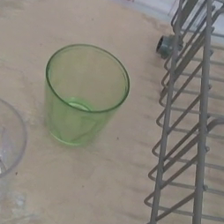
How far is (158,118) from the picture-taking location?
0.443 metres

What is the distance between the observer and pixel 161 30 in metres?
0.545

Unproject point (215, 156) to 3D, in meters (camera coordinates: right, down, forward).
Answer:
(0.133, 0.057, 0.439)

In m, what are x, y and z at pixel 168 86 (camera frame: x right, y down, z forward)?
(0.073, -0.033, 0.442)

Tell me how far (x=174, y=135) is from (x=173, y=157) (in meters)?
0.038

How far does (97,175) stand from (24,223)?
9.3 centimetres

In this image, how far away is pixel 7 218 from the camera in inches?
13.04

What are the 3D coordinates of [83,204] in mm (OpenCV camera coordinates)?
(-30, 97, 360)

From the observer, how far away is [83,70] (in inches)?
15.07

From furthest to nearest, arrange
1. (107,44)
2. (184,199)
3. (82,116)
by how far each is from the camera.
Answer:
(107,44)
(184,199)
(82,116)

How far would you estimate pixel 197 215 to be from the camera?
216 mm

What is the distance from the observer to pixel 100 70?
0.376m

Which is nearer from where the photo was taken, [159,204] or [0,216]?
[0,216]

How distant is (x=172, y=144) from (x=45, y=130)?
6.17 inches

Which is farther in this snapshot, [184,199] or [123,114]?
[123,114]

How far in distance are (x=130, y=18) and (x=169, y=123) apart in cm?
19.2

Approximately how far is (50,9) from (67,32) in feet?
0.165

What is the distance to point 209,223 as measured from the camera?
387mm

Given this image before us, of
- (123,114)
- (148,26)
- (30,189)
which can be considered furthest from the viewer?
(148,26)

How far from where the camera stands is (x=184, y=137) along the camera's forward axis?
1.383 ft

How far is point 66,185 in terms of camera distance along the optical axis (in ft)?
1.199

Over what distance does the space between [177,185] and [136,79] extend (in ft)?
0.517

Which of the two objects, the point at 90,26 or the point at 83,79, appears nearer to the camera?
the point at 83,79
